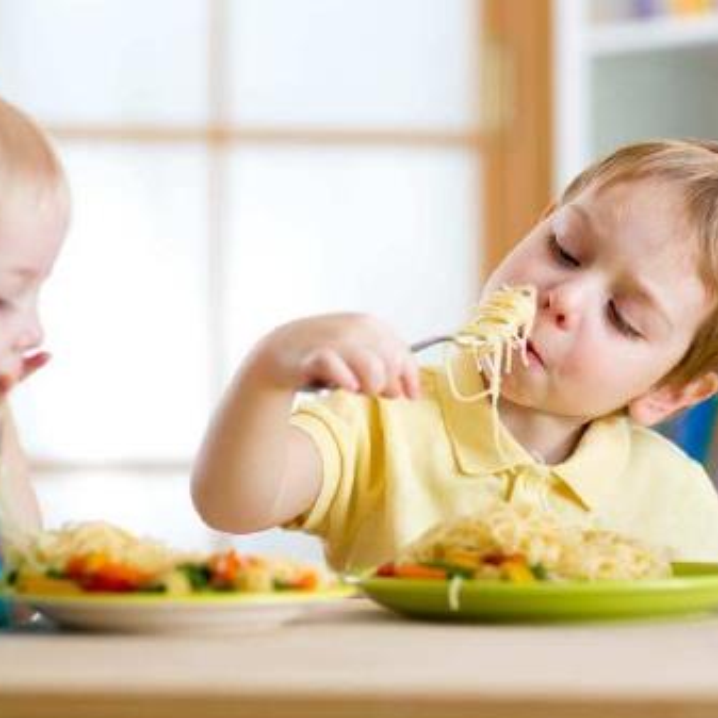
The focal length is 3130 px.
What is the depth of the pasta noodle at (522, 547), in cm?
144.3
